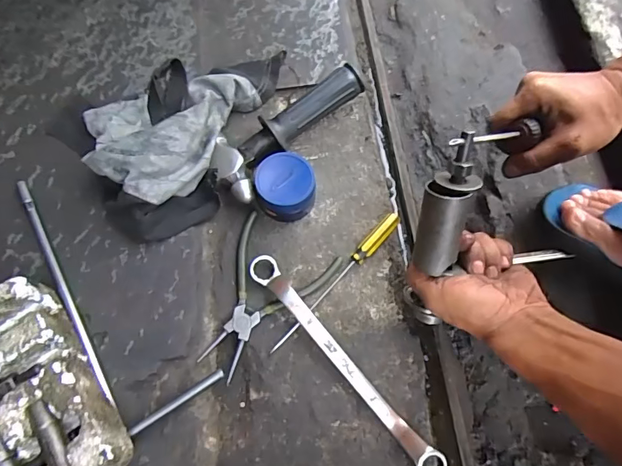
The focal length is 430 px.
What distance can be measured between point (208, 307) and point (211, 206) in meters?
0.11

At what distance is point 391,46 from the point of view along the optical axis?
1.870ft

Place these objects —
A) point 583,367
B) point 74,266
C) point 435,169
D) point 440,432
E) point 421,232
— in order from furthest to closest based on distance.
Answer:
point 435,169, point 74,266, point 440,432, point 421,232, point 583,367

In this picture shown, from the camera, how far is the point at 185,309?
42.3 centimetres

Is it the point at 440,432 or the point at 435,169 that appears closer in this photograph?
the point at 440,432

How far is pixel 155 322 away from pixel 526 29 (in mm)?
639

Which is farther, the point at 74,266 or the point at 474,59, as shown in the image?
the point at 474,59

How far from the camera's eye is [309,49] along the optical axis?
53.3 cm

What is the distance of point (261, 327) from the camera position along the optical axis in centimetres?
42.5

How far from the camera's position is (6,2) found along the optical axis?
1.904 feet

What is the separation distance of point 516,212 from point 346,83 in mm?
236

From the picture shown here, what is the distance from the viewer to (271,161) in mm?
440

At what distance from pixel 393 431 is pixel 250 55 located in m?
0.45

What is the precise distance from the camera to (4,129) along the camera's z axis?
506mm

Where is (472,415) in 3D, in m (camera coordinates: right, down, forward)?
(0.158, 0.178, 0.419)

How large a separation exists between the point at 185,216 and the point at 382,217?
21.1 centimetres

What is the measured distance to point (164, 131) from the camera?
411 millimetres

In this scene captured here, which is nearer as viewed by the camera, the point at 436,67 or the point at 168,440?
the point at 168,440

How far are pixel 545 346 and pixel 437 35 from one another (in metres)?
0.42

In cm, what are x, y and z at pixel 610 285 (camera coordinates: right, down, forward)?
(31.3, 5.5, 44.8)

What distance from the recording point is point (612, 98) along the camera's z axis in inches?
14.24

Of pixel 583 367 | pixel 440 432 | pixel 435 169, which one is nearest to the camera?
pixel 583 367

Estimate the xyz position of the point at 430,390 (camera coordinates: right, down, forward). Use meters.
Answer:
(0.117, 0.154, 0.417)
